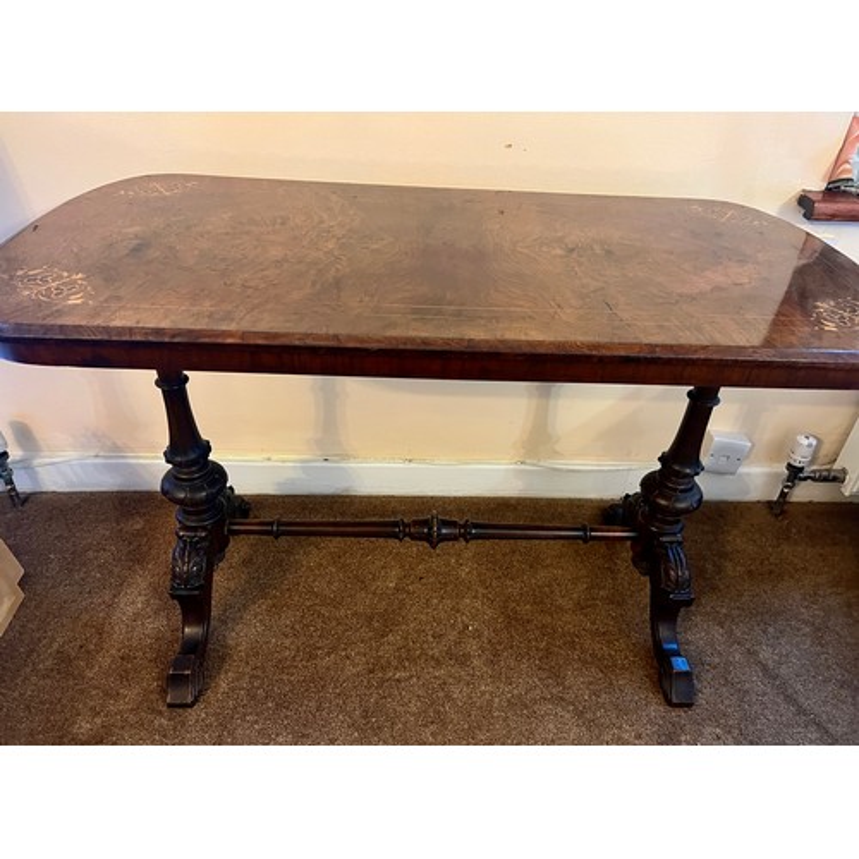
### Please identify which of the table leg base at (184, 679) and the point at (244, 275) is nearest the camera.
The point at (244, 275) is closer to the camera.

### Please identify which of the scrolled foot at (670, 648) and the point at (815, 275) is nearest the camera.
The point at (815, 275) is closer to the camera.

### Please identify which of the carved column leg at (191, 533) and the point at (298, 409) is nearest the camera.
The carved column leg at (191, 533) is closer to the camera.

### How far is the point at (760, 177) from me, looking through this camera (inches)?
66.8 in.

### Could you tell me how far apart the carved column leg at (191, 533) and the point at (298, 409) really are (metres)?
~0.377 m

